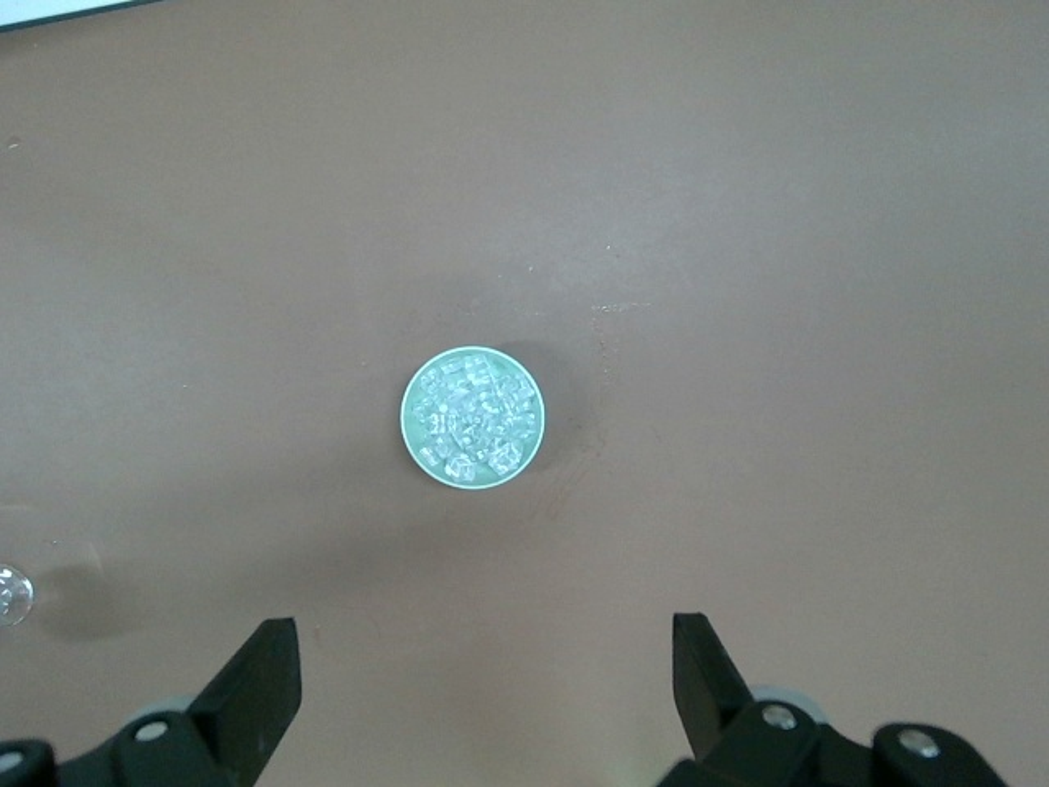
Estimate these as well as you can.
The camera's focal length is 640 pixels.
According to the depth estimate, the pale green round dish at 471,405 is 608 millimeters from the camera.
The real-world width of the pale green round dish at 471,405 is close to 135 millimeters.
